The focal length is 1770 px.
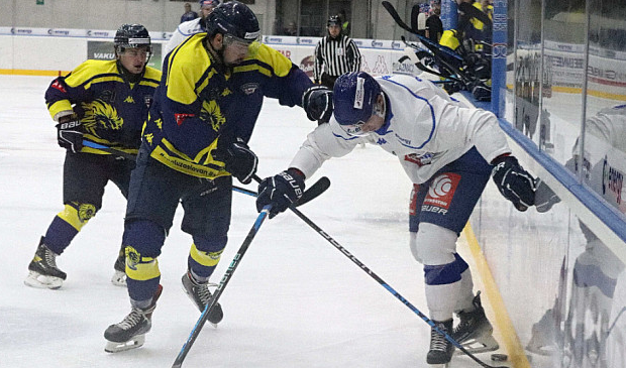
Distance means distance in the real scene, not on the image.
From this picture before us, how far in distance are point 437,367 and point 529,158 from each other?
0.71 m

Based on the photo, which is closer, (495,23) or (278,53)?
(278,53)

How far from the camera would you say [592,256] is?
372cm

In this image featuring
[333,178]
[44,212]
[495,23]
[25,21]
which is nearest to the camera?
[495,23]

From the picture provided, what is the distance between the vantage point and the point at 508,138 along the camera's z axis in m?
6.64

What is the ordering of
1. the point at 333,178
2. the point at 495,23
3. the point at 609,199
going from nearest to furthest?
the point at 609,199 < the point at 495,23 < the point at 333,178

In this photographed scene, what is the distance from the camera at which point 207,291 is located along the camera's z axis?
6488 millimetres

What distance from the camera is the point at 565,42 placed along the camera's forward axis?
448cm

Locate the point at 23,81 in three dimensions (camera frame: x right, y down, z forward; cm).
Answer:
(-440, -156, 2686)

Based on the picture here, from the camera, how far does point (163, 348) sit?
19.4 feet

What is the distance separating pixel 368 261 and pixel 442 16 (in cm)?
899

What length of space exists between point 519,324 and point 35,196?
232 inches

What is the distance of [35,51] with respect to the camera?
2936cm

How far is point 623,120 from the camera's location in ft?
10.6

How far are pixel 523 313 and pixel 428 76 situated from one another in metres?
10.7

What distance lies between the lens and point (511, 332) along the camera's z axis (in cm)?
590

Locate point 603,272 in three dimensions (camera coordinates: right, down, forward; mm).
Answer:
(581, 178, 3533)

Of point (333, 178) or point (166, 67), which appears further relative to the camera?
point (333, 178)

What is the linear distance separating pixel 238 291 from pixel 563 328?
125 inches

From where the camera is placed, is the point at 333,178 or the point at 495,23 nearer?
the point at 495,23

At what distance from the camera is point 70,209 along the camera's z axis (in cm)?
729

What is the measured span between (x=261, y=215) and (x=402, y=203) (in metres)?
6.02

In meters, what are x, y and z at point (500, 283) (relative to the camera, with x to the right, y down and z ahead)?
(0.73, 0.39, 6.84)
